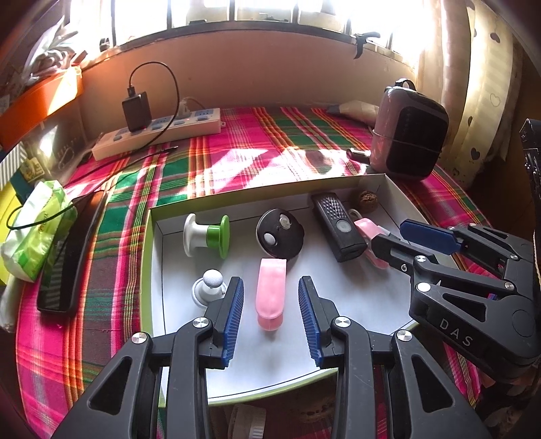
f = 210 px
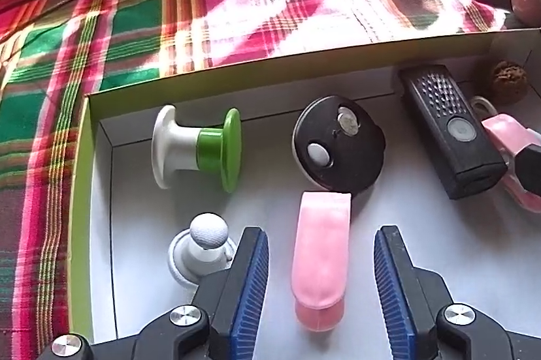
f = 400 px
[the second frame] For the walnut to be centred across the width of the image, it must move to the left.
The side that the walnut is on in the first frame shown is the right.
